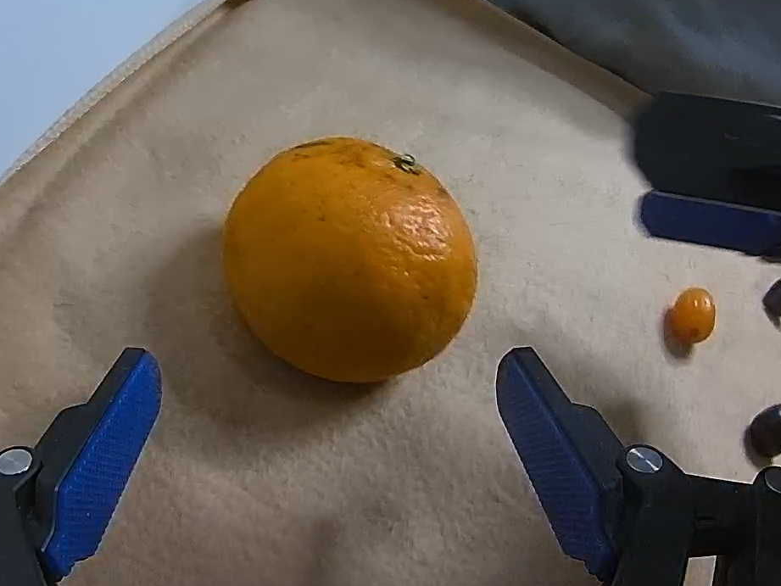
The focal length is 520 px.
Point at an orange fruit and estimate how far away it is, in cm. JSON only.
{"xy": [346, 246], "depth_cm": 11.8}
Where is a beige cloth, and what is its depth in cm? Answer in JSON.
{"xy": [318, 568], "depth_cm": 10.8}
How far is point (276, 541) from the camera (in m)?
0.11
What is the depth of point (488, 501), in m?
0.13
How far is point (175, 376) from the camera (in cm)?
13.1
